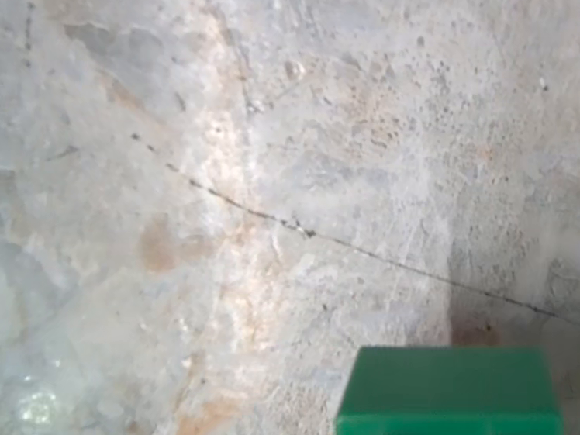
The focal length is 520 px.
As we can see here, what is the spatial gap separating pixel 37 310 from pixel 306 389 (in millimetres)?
64

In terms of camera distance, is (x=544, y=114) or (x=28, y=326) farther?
(x=28, y=326)

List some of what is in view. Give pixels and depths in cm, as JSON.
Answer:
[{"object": "green oblong lego brick", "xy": [448, 418], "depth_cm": 6.9}]

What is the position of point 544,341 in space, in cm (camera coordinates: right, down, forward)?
(5.8, 2.7, 10.9)

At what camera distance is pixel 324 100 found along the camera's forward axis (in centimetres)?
11.0

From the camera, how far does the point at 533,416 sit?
66 millimetres

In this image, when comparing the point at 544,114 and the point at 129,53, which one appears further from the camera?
the point at 129,53

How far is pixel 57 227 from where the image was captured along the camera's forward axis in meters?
0.134

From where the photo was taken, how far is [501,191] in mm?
104

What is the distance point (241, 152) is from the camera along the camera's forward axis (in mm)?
117

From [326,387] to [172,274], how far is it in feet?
0.140

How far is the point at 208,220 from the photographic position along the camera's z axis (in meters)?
0.124

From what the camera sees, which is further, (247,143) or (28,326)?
(28,326)

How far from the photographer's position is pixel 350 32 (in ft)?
0.343

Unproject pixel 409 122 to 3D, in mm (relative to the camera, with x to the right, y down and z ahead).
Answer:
(25, -18, 106)

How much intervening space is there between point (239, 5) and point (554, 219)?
75 mm

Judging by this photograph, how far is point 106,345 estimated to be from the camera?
0.139m
